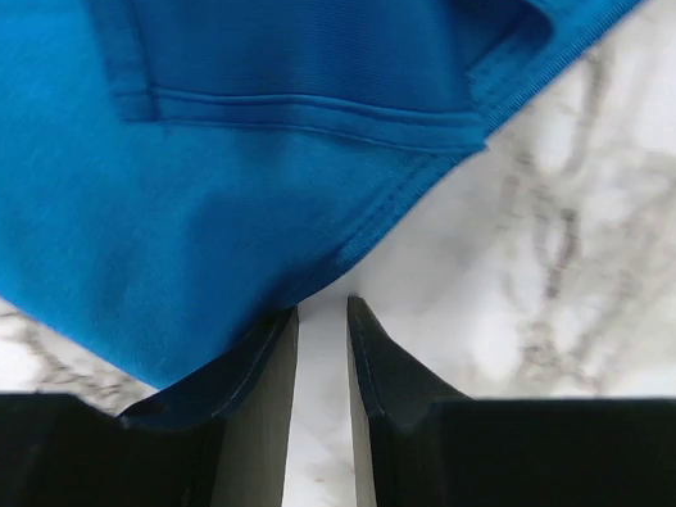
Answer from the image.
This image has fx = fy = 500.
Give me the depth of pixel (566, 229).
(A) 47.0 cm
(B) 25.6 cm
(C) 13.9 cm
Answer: (C) 13.9 cm
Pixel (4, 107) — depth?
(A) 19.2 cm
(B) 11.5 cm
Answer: (B) 11.5 cm
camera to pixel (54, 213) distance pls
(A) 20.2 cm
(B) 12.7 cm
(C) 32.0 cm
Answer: (B) 12.7 cm
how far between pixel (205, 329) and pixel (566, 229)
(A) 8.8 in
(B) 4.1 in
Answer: (B) 4.1 in
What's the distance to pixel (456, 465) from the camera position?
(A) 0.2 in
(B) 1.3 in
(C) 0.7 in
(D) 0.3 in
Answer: (B) 1.3 in
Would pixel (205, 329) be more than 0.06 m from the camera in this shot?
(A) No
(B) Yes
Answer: (B) Yes
